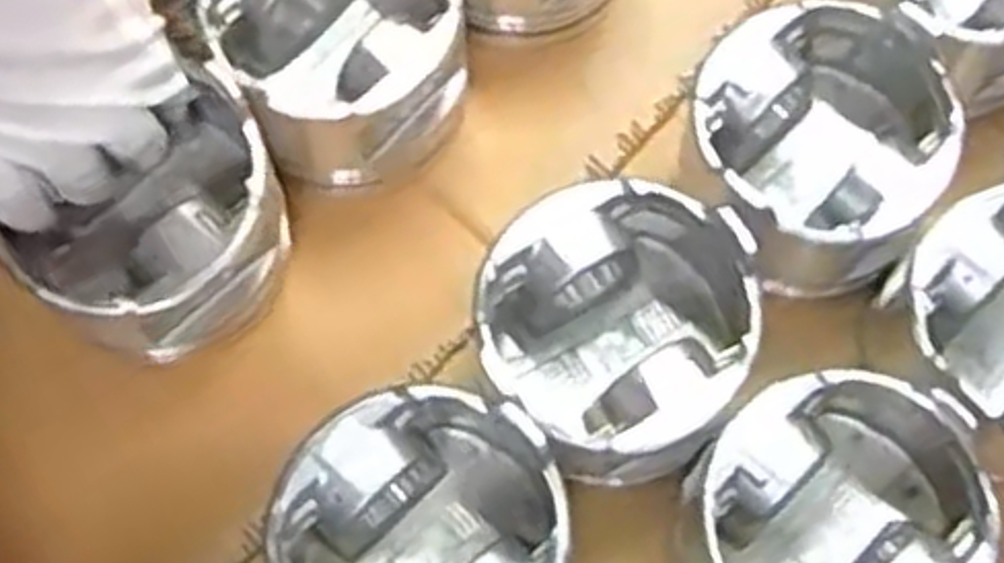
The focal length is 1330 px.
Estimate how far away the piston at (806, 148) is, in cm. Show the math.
Opposite edges: (822, 0), (822, 298)
Actual span ≈ 11.8 cm
Span in the image = 298 − 0 = 298 px
Distance from the camera = focal length × actual span ÷ span in the image = 1330 × 11.8 ÷ 298 = 52.7 cm
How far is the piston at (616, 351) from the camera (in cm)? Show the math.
Opposite edges: (616, 178), (616, 486)
Actual span ≈ 11.6 cm
Span in the image = 486 − 178 = 308 px
Distance from the camera = focal length × actual span ÷ span in the image = 1330 × 11.6 ÷ 308 = 50.1 cm
